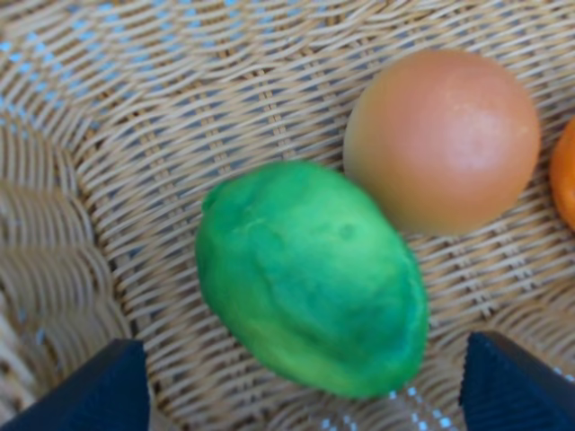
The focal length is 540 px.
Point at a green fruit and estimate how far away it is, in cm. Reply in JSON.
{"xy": [311, 278], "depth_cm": 14.3}
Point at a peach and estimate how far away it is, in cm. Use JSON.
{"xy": [442, 139], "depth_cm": 17.2}
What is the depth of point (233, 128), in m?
0.216
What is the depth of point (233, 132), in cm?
21.6
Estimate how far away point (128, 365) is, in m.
0.107
